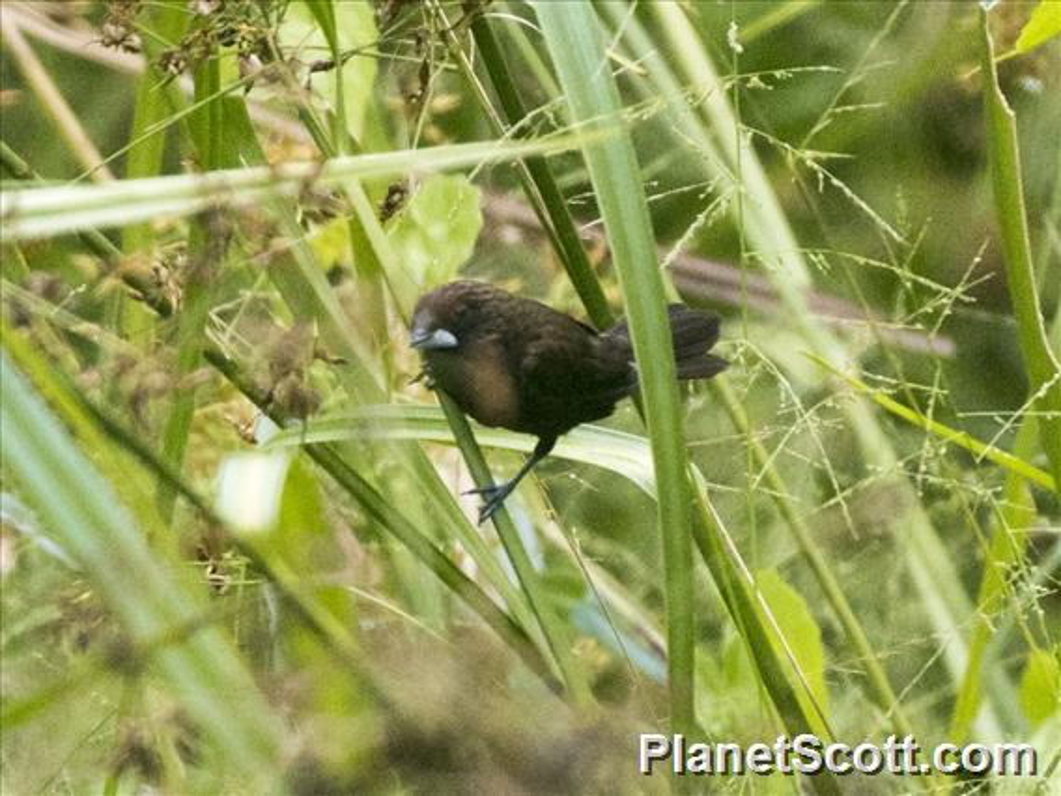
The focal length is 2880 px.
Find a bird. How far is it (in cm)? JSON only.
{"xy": [537, 363], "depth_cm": 93.3}
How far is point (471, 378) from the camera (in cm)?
90.0
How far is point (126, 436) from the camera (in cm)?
76.9
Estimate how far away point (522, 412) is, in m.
0.90
